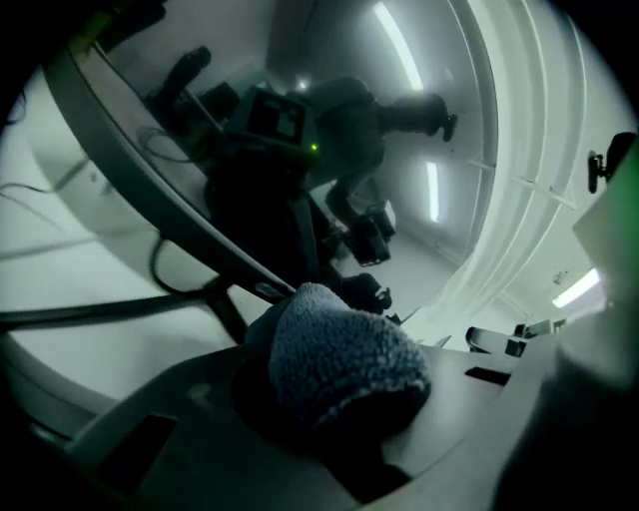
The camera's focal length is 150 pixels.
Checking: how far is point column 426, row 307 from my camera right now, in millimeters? 1707 mm.
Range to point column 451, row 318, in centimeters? 207.6 cm.
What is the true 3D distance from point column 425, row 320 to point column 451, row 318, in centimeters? 49.0 cm.
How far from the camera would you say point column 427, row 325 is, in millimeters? 2222 mm.
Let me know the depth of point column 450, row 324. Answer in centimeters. 202.7 cm.
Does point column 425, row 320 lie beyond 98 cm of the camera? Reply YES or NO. YES.
